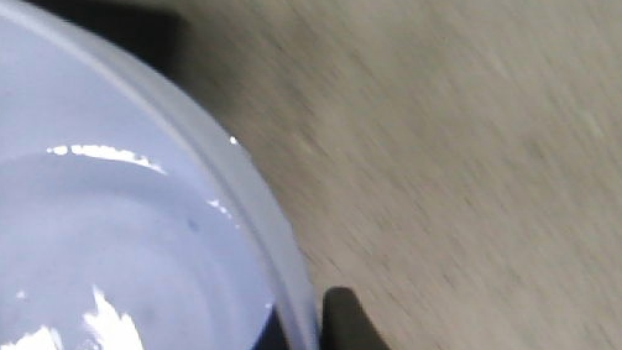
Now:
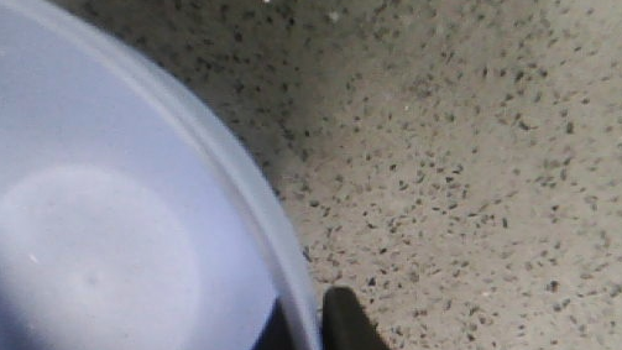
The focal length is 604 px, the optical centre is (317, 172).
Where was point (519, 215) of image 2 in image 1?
out of view
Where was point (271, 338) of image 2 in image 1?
on the gripper
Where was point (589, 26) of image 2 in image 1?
out of view
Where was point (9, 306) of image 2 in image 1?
out of view
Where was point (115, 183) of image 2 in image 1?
out of view
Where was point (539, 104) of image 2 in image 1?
out of view
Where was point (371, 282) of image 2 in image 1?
out of view
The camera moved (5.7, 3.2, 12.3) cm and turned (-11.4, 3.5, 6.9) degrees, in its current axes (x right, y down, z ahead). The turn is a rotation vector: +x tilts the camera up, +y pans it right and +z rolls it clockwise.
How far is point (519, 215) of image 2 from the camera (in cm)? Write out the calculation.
Same point in image 1: out of view, so can't triangulate
Estimated depth: about 17.9 cm
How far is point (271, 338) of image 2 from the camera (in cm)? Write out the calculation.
Same point in image 1: it moves with the camera, so can't triangulate
Estimated depth: about 9.5 cm
